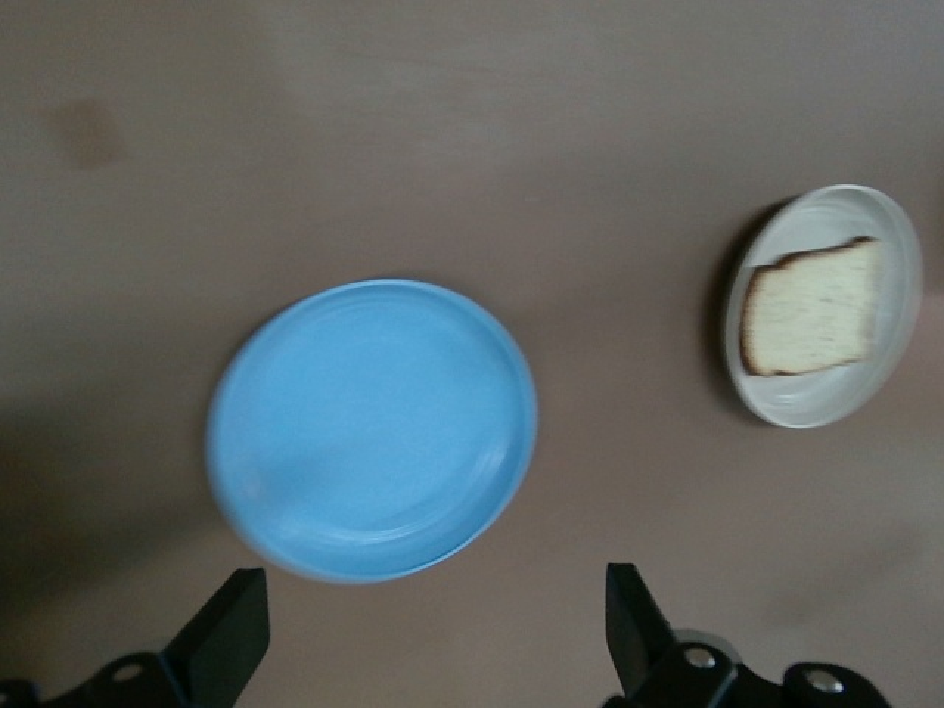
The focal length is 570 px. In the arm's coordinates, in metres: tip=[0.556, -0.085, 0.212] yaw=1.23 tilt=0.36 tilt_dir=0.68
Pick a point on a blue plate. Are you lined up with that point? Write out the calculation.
Blue plate: pixel (372, 428)
Where the gripper would land: (355, 375)
Gap right in the picture: about 0.008 m
Gap up in the picture: about -0.037 m
Picture right, in the arm's axes = (cos(yaw), sin(yaw)) = (cos(1.23), sin(1.23)) = (0.334, 0.942)
Picture up, in the arm's axes = (-sin(yaw), cos(yaw)) = (-0.942, 0.334)
Move = gap right * picture right + gap up * picture up = 0.008 * (0.334, 0.942) + (-0.037) * (-0.942, 0.334) = (0.038, -0.005) m
Goal = tip + move = (0.556, -0.085) + (0.038, -0.005) = (0.594, -0.090) m
Length of the move = sqrt(0.038^2 + (-0.005)^2) = 0.038 m
Lined up (within 0.02 m)? 0.038 >= 0.02, so no
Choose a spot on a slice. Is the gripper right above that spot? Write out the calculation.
Slice: pixel (811, 306)
Where the gripper would land: (355, 375)
Gap right in the picture: about 0.364 m
Gap up in the picture: about 0.015 m
Picture right, in the arm's axes = (cos(yaw), sin(yaw)) = (cos(1.23), sin(1.23)) = (0.334, 0.942)
Picture up, in the arm's axes = (-sin(yaw), cos(yaw)) = (-0.942, 0.334)
Move = gap right * picture right + gap up * picture up = 0.364 * (0.334, 0.942) + 0.015 * (-0.942, 0.334) = (0.107, 0.348) m
Goal = tip + move = (0.556, -0.085) + (0.107, 0.348) = (0.663, 0.263) m
Length of the move = sqrt(0.107^2 + 0.348^2) = 0.364 m
Lined up (within 0.02 m)? 0.364 >= 0.02, so no
